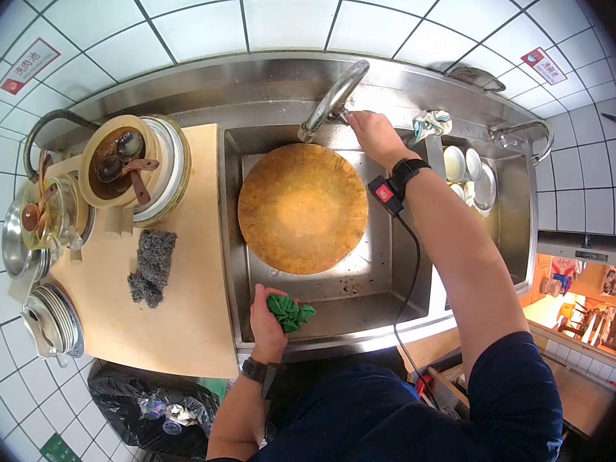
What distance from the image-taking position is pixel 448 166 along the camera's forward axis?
62.7cm

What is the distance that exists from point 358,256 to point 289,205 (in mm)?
307

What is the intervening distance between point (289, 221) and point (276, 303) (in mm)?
279

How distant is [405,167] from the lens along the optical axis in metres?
0.343

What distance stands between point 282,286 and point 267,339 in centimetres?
37.1

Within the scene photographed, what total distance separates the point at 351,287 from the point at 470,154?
0.632 m

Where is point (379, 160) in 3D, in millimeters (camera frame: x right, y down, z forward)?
(125, -121, 387)

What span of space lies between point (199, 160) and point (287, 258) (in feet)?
1.136

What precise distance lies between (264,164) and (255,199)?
98 millimetres

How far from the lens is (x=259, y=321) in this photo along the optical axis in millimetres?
391

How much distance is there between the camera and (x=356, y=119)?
399mm

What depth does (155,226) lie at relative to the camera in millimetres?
423

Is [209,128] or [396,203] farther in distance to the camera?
[209,128]

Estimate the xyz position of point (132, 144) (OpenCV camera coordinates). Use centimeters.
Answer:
(-32.7, -16.2, 33.2)

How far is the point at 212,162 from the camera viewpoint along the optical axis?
1.466ft

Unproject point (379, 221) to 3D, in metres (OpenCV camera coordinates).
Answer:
(0.244, -0.033, 0.787)

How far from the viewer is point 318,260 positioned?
65.6 cm

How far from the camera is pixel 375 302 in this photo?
769mm

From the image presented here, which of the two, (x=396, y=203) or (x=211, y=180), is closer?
(x=396, y=203)

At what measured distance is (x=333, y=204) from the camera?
2.147 ft
